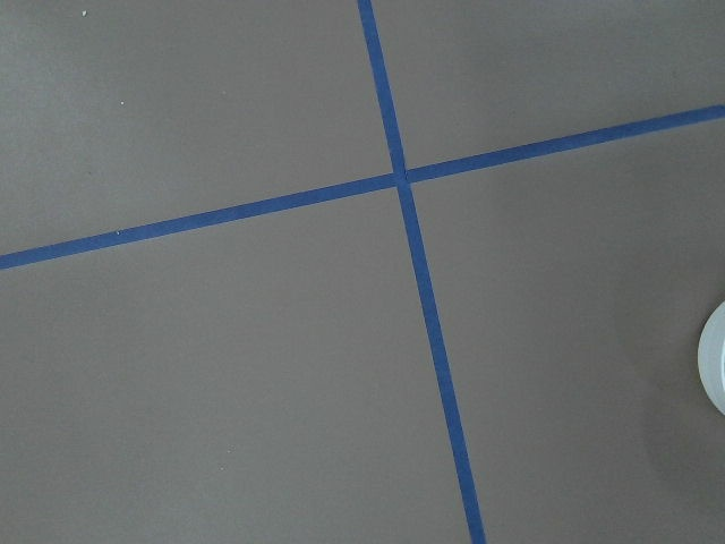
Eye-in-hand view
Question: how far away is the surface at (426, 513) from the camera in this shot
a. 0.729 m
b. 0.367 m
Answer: b. 0.367 m

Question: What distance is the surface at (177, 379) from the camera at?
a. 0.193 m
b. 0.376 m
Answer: b. 0.376 m

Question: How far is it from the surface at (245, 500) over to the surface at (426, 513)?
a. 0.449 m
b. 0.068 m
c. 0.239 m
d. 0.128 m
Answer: d. 0.128 m

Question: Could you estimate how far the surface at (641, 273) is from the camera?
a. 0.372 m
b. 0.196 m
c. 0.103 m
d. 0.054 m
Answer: a. 0.372 m

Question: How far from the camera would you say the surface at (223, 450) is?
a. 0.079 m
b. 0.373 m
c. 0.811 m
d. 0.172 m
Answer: b. 0.373 m

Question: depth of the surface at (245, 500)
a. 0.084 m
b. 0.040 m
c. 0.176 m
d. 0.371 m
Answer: d. 0.371 m

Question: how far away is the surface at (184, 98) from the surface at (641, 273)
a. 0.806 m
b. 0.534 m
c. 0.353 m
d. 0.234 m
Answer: c. 0.353 m

